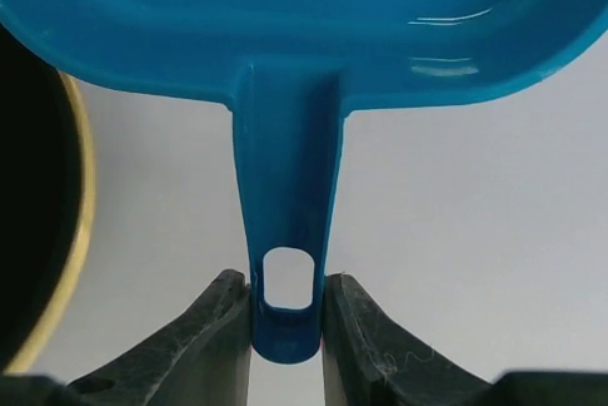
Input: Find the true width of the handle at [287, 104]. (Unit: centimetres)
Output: 2.0cm
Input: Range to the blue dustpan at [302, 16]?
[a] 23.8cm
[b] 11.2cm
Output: [b] 11.2cm
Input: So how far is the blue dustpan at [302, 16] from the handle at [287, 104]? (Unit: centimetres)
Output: 2.1cm
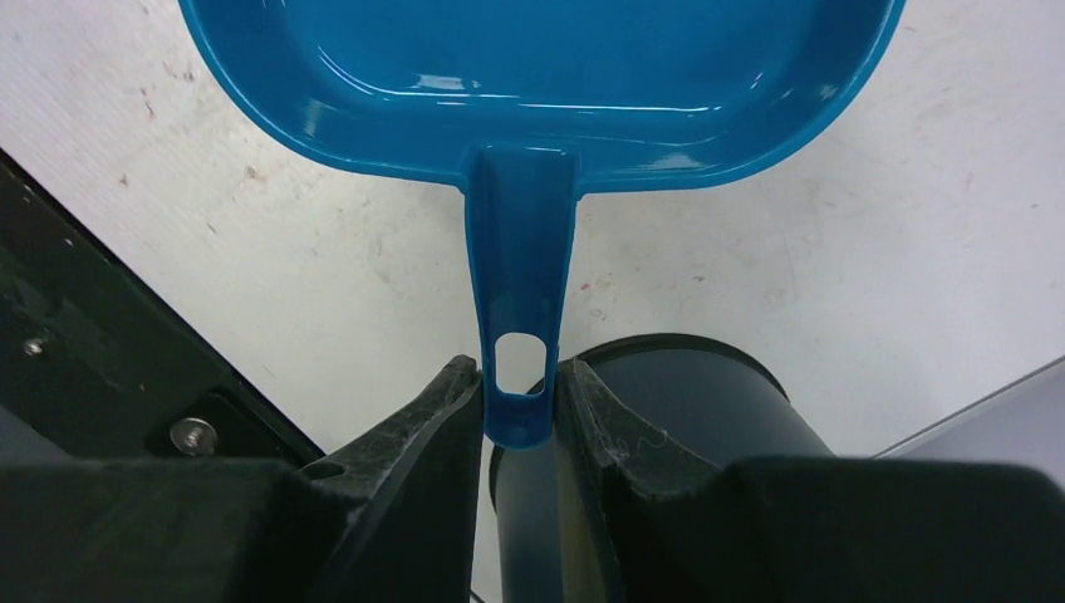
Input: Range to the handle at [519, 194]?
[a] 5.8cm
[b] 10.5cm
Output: [b] 10.5cm
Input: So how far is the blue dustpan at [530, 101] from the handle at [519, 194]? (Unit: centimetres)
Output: 2.1cm
